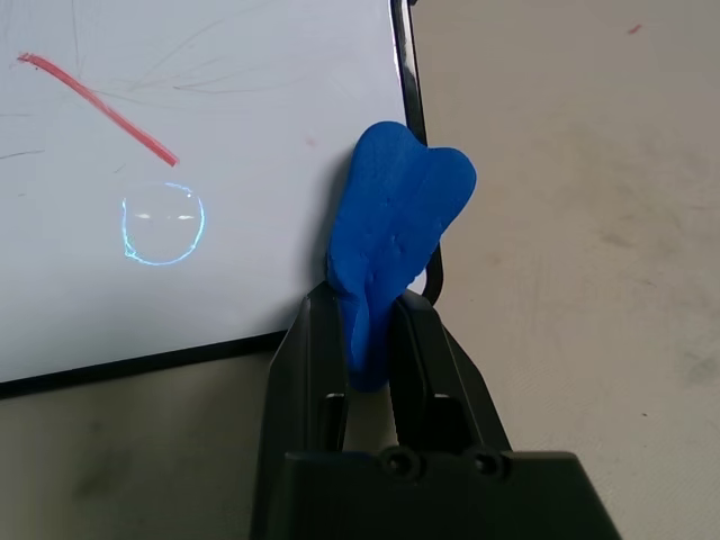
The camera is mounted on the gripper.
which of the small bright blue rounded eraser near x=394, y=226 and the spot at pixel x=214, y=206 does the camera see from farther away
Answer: The spot at pixel x=214, y=206
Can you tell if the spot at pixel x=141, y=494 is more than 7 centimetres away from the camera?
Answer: Yes
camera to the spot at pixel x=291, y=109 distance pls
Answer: 14.5 centimetres
